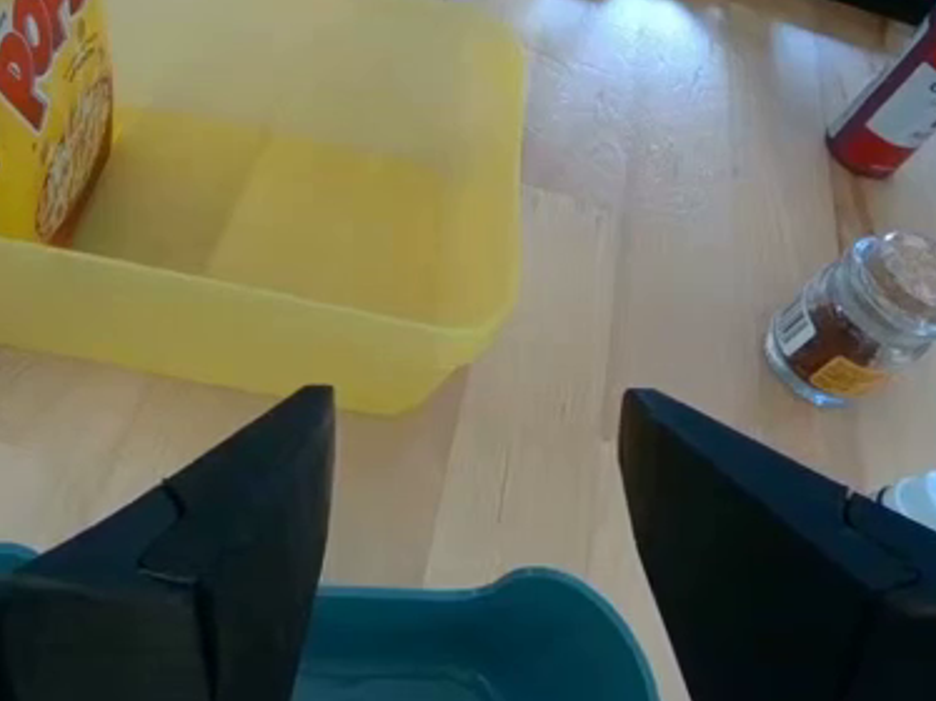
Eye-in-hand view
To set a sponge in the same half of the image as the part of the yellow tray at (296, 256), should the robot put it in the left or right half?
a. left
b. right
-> a
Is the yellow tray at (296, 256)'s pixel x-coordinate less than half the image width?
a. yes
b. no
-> a
